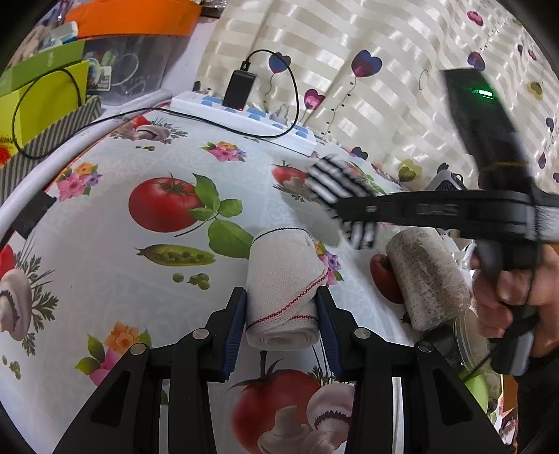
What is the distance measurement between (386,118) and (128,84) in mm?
536

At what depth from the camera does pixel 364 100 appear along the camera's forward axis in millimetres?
362

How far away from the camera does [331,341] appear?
8.1 cm

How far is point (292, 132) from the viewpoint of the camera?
0.32 m

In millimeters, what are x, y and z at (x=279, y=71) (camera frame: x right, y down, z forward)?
(0, -329, 334)

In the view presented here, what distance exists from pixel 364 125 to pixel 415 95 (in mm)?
152

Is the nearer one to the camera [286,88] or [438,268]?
[438,268]

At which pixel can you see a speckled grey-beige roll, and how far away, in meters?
(428, 279), 0.171 meters

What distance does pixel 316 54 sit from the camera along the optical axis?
30.3cm

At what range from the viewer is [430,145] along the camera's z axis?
1.379 feet

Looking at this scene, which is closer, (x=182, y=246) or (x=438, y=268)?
(x=182, y=246)

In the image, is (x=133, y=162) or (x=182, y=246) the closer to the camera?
(x=182, y=246)

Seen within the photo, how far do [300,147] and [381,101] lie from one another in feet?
0.76

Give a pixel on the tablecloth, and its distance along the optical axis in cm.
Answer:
(104, 265), 10.9 cm

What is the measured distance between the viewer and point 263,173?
25.1 cm

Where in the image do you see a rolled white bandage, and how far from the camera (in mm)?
(285, 286), 110 mm

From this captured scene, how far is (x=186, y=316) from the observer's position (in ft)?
0.38

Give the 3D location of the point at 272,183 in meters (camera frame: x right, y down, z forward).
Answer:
(-0.008, -0.062, 0.243)

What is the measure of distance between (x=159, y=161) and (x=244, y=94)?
19.1 cm

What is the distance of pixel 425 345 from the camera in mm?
62
